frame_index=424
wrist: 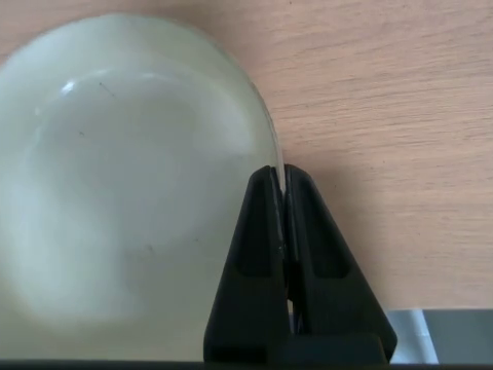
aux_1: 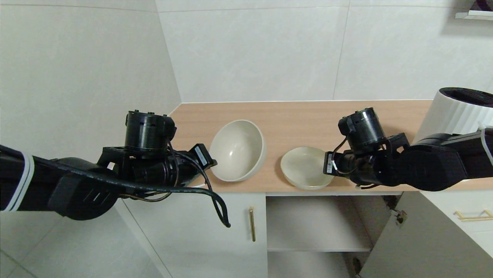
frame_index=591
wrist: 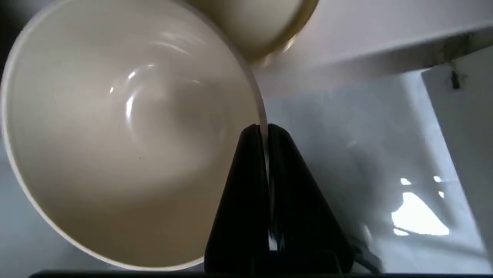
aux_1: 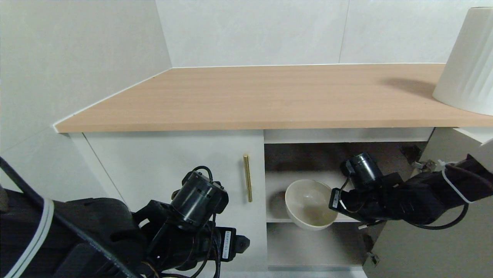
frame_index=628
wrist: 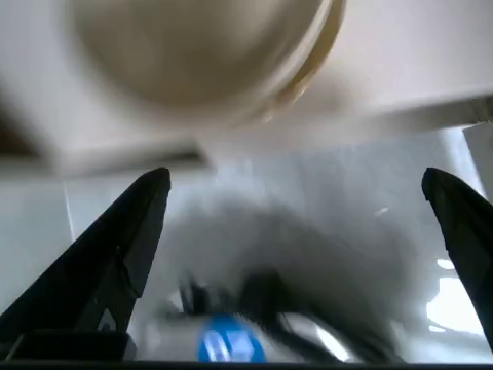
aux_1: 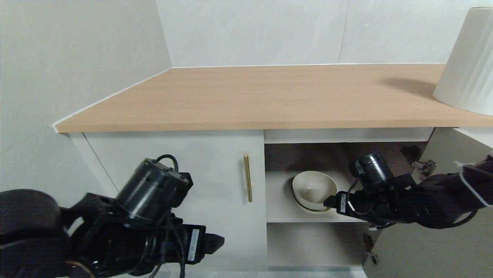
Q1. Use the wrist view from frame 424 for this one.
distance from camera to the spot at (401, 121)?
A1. 17.3 cm or so.

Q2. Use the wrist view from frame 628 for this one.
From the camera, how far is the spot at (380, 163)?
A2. About 59.5 cm from the camera.

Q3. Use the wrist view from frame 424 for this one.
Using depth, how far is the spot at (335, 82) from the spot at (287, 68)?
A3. Roughly 2.8 cm in a straight line.

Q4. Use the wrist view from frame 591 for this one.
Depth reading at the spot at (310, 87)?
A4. It's 60.5 cm away.

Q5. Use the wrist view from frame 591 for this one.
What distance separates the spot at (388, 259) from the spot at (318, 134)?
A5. roughly 34.2 cm

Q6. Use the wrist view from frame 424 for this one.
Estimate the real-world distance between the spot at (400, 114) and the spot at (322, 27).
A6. Around 6.4 cm.

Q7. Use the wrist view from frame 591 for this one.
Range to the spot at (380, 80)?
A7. 56.3 cm or so.

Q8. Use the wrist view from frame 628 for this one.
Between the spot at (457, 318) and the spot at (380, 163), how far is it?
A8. I'd say 31.3 cm.

